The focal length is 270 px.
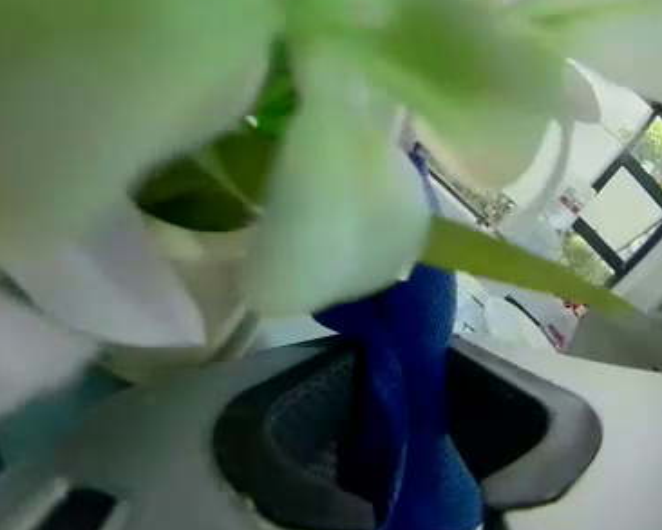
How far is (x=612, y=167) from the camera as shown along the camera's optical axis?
1.582 meters

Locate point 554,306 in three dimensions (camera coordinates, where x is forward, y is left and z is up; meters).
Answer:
(2.041, -2.008, -0.502)

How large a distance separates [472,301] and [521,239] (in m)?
2.014

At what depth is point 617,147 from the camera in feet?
4.923

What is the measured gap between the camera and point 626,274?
5.813 ft

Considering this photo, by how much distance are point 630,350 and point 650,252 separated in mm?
1204

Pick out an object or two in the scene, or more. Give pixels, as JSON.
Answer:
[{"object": "blue cloth", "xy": [402, 425]}, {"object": "flowers", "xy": [185, 9]}]

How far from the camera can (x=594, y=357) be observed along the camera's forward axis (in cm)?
139.0

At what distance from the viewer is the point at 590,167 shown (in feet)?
5.668

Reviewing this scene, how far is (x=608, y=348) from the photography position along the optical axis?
52.87 inches

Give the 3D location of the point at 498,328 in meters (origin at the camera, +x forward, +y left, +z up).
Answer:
(0.267, -0.177, -0.078)

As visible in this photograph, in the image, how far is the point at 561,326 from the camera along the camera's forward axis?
6.229 feet

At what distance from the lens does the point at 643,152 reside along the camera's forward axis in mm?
1362
